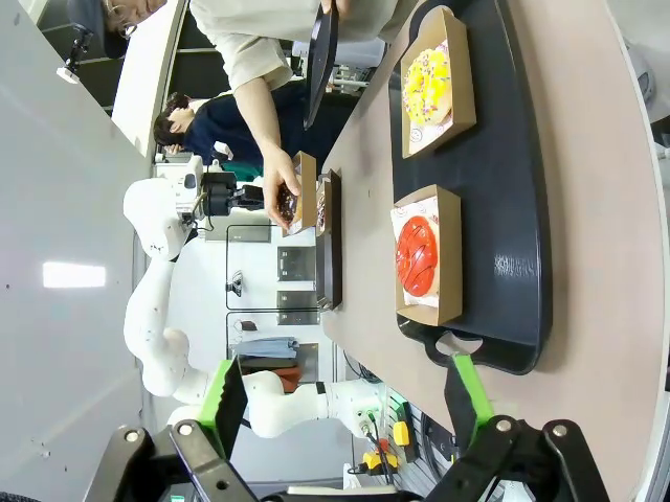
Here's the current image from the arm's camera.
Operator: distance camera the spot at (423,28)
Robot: around 1.3 ft
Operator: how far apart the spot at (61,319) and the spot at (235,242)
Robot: around 7.7 ft
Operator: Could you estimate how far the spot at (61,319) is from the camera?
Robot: around 7.0 ft
